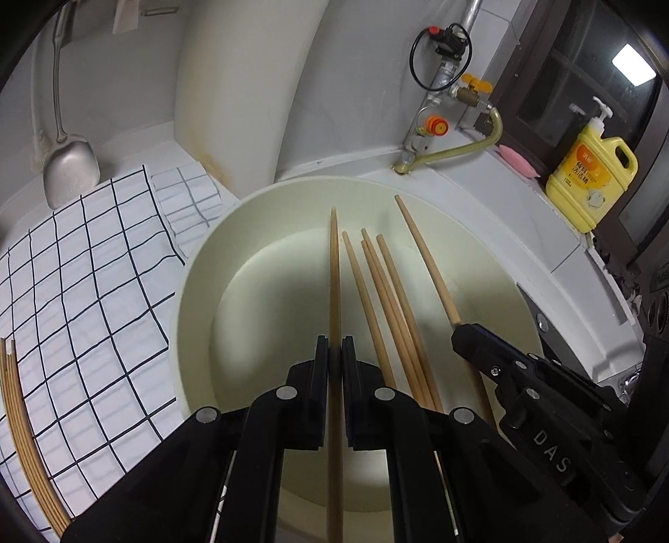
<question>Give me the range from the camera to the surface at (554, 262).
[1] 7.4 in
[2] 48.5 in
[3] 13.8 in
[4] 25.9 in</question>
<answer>3</answer>
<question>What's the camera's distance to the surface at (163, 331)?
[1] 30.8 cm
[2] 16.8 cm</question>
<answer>2</answer>
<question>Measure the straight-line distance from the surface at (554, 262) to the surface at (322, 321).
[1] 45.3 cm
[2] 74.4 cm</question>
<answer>1</answer>
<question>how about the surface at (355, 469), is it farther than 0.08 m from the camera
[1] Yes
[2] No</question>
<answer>1</answer>
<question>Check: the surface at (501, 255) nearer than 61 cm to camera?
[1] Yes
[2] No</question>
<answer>1</answer>
